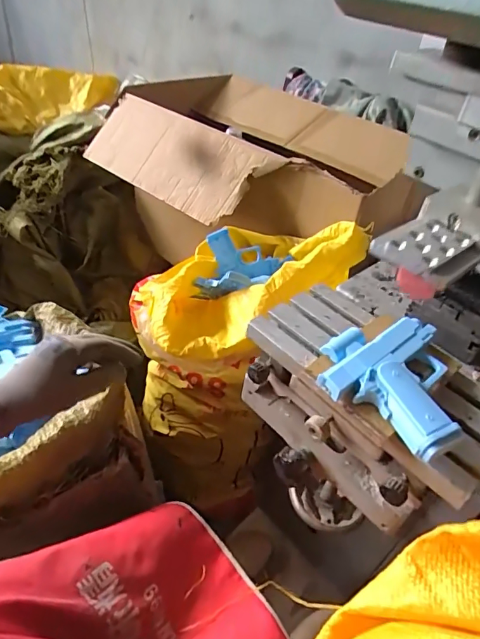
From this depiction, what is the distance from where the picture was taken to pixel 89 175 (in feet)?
3.890

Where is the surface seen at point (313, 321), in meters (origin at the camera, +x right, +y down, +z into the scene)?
(0.078, 0.002, 0.463)

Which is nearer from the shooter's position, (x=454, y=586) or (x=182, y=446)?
(x=454, y=586)

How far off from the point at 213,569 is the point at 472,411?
0.405 metres

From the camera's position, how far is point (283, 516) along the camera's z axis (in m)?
1.005

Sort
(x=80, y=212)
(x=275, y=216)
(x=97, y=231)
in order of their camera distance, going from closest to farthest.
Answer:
(x=275, y=216), (x=80, y=212), (x=97, y=231)

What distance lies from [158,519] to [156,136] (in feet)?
2.687

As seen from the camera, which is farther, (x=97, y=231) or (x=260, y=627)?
(x=97, y=231)

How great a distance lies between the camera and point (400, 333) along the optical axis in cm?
41.2

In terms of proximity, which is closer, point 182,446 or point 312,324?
point 312,324

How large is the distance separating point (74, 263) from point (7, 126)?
57.7 cm

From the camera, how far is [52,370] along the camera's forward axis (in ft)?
1.387

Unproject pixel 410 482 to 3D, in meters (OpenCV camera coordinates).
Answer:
(0.140, 0.134, 0.362)

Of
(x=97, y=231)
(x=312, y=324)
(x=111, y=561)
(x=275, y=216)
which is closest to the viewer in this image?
(x=312, y=324)

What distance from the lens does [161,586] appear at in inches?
21.59

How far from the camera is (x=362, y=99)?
108.7 centimetres

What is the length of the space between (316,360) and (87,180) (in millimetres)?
1037

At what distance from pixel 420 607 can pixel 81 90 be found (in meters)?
1.871

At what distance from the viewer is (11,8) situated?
6.497ft

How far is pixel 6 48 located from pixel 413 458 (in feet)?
8.724

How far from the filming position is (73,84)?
165.0 centimetres

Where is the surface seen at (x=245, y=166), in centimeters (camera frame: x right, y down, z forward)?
(1.1, -30.9, 87.0)

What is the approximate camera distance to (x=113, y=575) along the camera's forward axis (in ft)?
1.723
